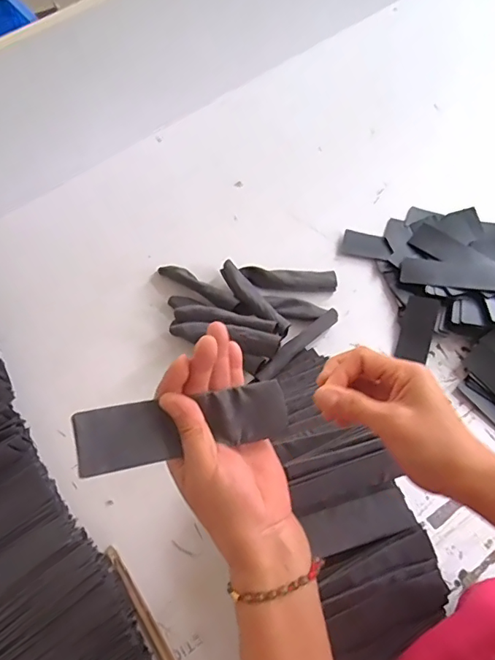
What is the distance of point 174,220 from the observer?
2.691ft

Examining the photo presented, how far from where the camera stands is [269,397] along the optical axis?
0.356m

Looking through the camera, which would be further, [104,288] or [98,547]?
[104,288]

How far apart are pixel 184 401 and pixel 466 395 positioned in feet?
1.601

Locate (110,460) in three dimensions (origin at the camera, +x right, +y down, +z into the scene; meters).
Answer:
(-0.093, 0.088, 0.328)

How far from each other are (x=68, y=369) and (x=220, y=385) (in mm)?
431

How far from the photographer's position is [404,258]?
29.58 inches

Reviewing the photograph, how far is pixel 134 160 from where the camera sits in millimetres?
886

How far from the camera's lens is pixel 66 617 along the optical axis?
550mm

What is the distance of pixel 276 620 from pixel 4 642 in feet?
1.301

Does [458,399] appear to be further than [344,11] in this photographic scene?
No

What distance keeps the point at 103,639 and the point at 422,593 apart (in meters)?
0.355

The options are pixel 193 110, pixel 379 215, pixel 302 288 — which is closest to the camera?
pixel 302 288

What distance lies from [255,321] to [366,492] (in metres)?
0.263

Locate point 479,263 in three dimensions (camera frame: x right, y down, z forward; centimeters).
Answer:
(35.0, -10.0, 72.9)

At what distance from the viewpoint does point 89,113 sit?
2.868ft

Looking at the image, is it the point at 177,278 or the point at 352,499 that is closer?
the point at 352,499

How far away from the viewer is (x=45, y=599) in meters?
0.555

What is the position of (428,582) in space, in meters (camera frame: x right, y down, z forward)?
(0.193, 0.269, 0.515)

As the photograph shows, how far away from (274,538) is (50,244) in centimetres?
66.5

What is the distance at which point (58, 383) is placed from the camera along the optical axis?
0.701 meters

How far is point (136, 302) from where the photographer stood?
0.754m

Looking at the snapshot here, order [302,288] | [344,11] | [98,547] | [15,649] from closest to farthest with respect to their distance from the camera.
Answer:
[15,649]
[98,547]
[302,288]
[344,11]
